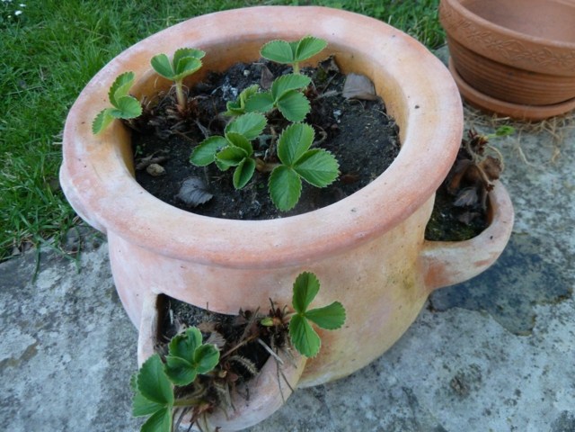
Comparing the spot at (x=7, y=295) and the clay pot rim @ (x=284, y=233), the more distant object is the spot at (x=7, y=295).
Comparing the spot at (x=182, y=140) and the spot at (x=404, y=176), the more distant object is the spot at (x=182, y=140).
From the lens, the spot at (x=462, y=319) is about 91.8 centimeters away.
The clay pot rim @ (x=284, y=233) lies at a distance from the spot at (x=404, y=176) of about 11.6 centimeters.
